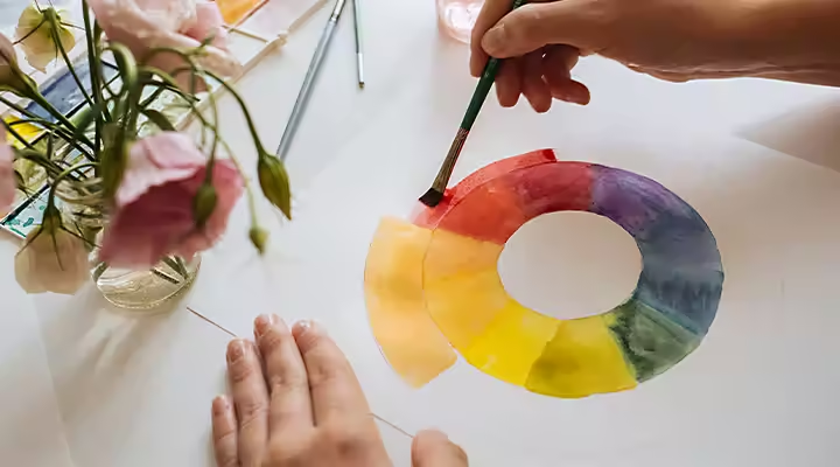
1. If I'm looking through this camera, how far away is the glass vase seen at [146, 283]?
I'd estimate 69.3 centimeters.
